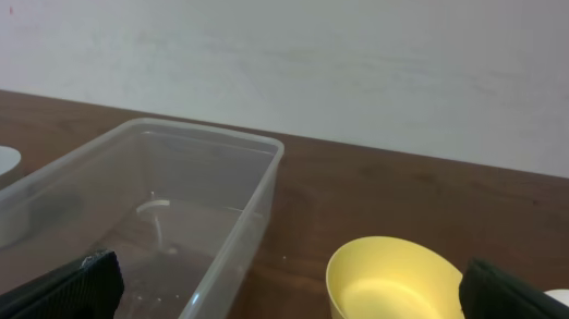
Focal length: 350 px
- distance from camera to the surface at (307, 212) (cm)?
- About 56.5 cm.
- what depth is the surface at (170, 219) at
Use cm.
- About 52.2 cm.
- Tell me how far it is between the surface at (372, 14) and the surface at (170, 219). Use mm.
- About 501 mm.
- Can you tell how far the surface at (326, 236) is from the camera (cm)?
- About 51.2 cm.
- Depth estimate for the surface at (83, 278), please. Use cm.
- About 8.2 cm.
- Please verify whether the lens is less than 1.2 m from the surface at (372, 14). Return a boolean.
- True
